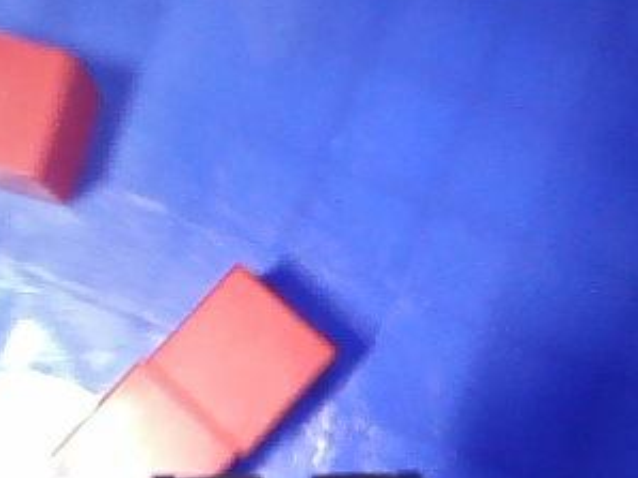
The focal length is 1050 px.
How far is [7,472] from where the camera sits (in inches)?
12.03

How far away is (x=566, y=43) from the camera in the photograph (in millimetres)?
340

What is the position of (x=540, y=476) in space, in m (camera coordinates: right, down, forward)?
(0.064, 0.069, 0.307)

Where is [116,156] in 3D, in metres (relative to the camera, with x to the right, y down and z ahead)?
(-0.064, -0.026, 0.329)

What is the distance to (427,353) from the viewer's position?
1.035 feet

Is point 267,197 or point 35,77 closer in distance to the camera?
point 35,77

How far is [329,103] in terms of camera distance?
335mm

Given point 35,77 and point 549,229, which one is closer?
point 35,77

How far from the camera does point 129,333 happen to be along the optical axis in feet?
1.034

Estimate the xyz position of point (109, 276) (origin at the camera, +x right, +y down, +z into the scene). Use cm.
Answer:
(-6.4, 1.1, 32.0)

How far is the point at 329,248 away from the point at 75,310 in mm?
79

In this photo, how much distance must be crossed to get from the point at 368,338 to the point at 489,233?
5.0cm

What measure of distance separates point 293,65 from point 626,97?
4.13 inches

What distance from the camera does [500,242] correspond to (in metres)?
0.324

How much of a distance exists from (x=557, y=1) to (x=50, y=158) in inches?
6.63

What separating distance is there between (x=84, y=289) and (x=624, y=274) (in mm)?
163

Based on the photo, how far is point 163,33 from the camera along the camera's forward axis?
0.340 meters

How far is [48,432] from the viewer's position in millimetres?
308

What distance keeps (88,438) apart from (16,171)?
3.06 inches

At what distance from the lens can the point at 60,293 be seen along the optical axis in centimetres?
31.8
